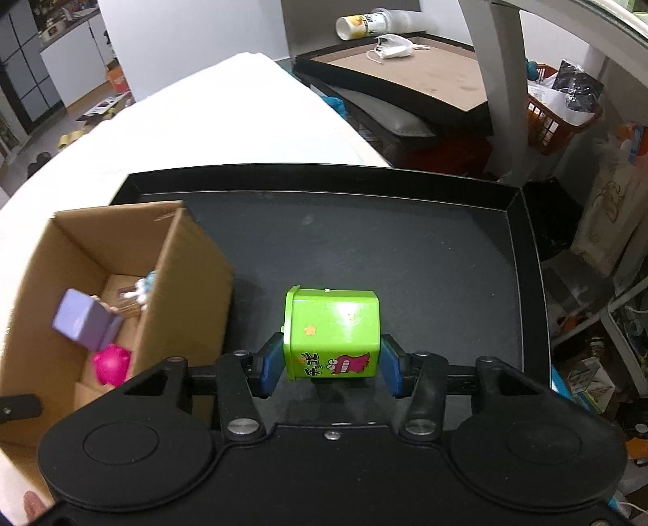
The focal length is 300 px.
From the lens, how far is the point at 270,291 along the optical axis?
0.732ft

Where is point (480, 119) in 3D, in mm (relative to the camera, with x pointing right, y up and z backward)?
(188, 188, -317)

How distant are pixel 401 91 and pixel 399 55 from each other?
25.1 centimetres

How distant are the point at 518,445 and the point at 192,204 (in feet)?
1.001

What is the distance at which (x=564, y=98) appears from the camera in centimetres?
31.6

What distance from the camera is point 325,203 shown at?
25.8 cm

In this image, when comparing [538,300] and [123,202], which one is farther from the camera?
[123,202]

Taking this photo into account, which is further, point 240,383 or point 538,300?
point 538,300

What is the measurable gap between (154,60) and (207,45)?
266mm

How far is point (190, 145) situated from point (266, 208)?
0.177m

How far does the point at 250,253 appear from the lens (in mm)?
240

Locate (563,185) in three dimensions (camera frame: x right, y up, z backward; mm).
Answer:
(517, 183, -512)

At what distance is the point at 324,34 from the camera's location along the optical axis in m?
0.537

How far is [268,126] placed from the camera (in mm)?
335

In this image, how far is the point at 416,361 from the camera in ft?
0.311

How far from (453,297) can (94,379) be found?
301 millimetres

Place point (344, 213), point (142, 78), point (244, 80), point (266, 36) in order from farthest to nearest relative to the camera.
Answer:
point (266, 36) > point (142, 78) > point (244, 80) > point (344, 213)

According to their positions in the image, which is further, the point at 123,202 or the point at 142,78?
the point at 142,78

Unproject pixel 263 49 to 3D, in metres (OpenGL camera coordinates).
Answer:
(-0.347, 1.094, -1.194)

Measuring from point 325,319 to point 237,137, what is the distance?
0.292m

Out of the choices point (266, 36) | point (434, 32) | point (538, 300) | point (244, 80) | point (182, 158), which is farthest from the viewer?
point (266, 36)

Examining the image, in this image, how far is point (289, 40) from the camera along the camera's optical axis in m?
0.520

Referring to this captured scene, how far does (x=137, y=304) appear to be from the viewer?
0.187 meters
